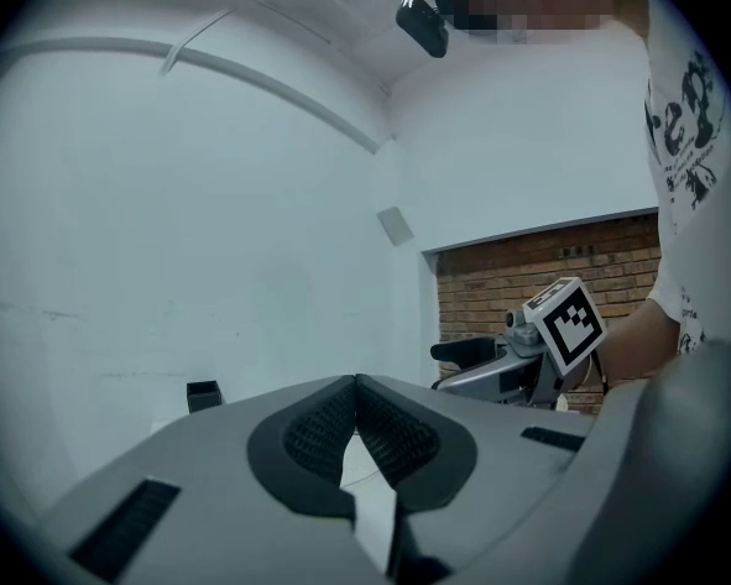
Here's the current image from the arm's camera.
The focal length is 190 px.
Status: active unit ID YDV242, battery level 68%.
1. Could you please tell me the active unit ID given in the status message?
The active unit ID is YDV242.
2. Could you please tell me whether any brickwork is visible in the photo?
Yes, there is a section of brick wall on the right.
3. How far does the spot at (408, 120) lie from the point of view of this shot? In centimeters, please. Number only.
129.2
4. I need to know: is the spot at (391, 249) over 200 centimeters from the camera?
no
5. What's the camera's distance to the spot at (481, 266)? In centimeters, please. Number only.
104.4
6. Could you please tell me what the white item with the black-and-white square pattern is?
A cube with fiducial markers
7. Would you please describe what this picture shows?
A wide-angle view over a grey gripper with black jaws shows a room with pale walls, and a person at the right beside a second gripper-like device.
